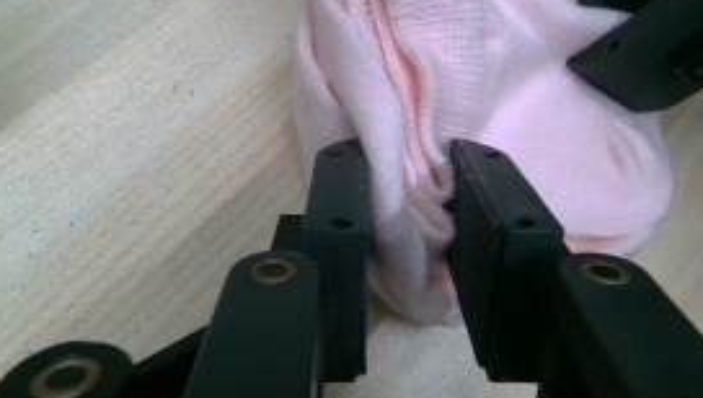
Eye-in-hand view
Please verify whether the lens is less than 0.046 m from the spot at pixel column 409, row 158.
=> no
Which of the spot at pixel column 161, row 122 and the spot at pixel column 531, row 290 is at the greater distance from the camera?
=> The spot at pixel column 161, row 122, I'd say.
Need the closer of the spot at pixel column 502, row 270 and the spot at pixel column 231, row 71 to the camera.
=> The spot at pixel column 502, row 270 is nearer.
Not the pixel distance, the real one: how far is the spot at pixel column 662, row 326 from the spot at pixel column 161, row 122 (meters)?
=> Straight line: 0.095 m.
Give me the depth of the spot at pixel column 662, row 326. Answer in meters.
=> It's 0.060 m away.
